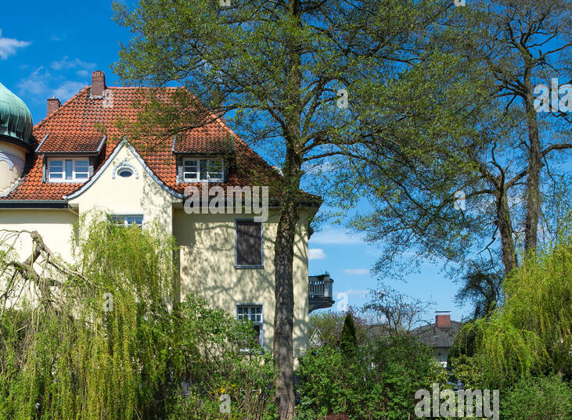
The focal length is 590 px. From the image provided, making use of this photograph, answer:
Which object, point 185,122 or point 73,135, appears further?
point 73,135

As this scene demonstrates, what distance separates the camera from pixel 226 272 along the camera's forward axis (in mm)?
18809

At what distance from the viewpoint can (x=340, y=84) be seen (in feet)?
52.9

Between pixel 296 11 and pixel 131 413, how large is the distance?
37.8ft

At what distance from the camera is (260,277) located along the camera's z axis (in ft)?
61.8

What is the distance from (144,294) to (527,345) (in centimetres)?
938

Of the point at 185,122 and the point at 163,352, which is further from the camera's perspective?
the point at 185,122

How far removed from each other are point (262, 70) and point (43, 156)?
8.71 meters

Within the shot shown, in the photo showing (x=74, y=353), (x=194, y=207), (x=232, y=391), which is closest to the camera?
(x=74, y=353)

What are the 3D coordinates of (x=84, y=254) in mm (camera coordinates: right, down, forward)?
(-4582, 1009, 12931)

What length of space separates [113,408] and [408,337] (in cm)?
881

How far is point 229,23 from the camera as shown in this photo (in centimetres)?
1552

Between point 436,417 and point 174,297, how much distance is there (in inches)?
290

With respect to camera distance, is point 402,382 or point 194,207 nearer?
point 402,382

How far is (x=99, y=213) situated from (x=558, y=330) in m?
11.8

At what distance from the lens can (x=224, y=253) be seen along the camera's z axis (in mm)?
18909

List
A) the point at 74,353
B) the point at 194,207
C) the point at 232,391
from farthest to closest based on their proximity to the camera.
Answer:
the point at 194,207
the point at 232,391
the point at 74,353

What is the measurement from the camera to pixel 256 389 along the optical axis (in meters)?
14.5

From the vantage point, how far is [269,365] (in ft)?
49.3

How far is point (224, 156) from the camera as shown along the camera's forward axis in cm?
1808

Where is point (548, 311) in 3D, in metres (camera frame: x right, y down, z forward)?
(6.48, 2.55, 15.28)

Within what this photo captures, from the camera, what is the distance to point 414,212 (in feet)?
58.4

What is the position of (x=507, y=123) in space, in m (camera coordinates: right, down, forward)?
(7.31, -2.87, 20.70)
